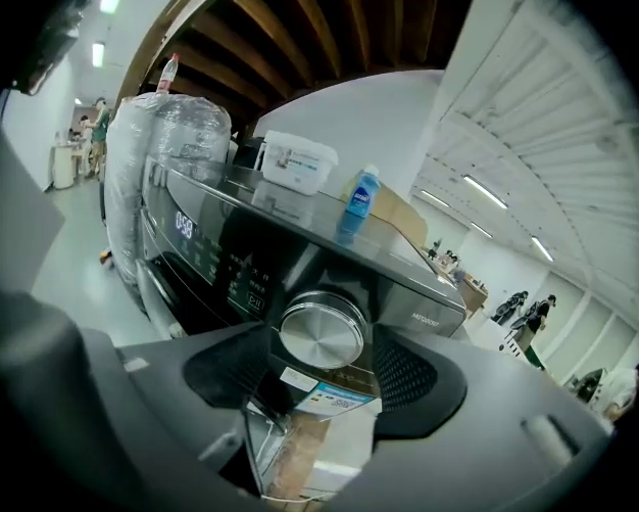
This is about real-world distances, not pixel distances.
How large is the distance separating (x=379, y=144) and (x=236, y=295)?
5.382 ft

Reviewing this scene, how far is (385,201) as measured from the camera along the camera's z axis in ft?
2.71

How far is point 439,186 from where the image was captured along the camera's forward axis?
394.0 centimetres

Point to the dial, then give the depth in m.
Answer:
[322,332], 0.097 m

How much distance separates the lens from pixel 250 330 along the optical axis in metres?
0.07

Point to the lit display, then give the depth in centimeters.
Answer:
(183, 224), 13.7 centimeters

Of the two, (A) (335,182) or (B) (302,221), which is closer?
(B) (302,221)

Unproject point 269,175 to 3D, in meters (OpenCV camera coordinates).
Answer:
(-0.109, -0.176, 0.304)

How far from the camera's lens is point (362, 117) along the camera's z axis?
3.643 ft

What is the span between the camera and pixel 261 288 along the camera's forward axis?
0.12m

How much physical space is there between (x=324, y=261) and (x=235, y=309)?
105mm

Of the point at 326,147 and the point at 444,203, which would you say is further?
the point at 444,203

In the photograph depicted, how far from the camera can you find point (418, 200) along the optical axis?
484.1 centimetres

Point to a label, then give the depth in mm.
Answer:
(328, 389), 141 mm

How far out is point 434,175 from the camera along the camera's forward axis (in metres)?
3.43

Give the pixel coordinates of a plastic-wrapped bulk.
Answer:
(132, 183)

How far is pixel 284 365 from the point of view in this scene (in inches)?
5.61

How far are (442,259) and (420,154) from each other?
5.24 meters

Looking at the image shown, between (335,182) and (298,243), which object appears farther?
(335,182)

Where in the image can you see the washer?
[212, 262]

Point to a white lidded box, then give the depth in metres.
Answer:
[291,161], 0.281 metres

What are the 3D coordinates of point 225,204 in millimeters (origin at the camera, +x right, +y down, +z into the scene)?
(-79, -42, 114)

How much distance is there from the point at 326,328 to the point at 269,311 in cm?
5.4
